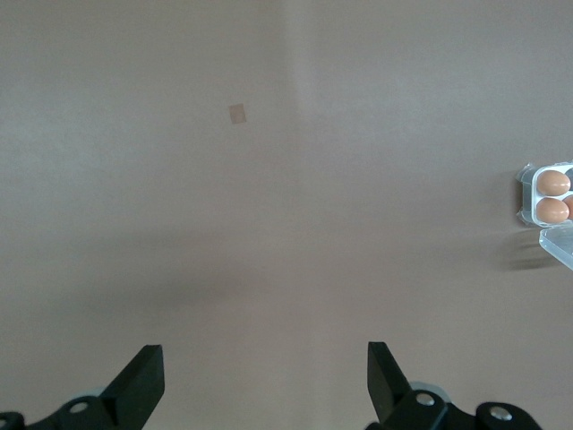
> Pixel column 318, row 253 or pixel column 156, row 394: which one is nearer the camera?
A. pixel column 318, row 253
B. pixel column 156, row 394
B
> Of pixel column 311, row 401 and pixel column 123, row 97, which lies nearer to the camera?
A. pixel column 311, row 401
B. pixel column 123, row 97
B
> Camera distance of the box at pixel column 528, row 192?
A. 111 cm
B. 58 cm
B
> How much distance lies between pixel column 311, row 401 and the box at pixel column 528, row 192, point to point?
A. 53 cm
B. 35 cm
A
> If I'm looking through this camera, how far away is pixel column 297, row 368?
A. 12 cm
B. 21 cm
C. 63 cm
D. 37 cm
C
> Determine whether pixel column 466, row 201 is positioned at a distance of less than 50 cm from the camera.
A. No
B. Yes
A
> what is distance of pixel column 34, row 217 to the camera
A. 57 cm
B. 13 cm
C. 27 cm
A
